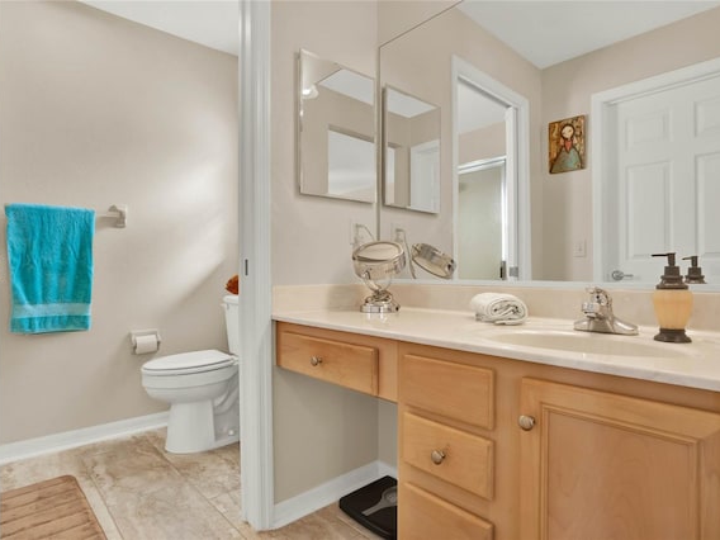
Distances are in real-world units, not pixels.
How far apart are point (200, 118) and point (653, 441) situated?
2.95 metres

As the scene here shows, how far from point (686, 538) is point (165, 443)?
2377mm

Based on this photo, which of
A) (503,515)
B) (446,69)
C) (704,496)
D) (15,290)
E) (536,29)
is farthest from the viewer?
(15,290)

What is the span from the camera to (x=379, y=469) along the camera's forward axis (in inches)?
77.1

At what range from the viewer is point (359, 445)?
1.90m

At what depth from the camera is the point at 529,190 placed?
4.91 feet

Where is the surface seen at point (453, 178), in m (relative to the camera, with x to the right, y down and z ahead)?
(0.38, -0.38, 1.76)

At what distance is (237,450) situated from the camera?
228cm

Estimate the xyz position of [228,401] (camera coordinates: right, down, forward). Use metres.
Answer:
(-0.76, 0.76, 2.44)

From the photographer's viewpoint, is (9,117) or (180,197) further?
(180,197)

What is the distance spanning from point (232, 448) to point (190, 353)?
64cm

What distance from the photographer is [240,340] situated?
1585 millimetres

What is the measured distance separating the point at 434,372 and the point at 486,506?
0.30 meters

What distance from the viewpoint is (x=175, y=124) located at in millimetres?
2725

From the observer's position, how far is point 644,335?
1.11m

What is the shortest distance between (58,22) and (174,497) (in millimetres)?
2527

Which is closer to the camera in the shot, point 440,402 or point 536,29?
point 440,402

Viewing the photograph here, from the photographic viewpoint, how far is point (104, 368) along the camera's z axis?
2.45 metres

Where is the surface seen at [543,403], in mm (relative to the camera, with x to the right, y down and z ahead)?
(352, 257, 823)

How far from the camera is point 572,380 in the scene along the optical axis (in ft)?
2.60

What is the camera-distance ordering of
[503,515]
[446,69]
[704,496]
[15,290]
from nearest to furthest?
[704,496]
[503,515]
[446,69]
[15,290]

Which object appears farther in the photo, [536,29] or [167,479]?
[167,479]

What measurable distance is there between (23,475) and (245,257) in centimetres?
161
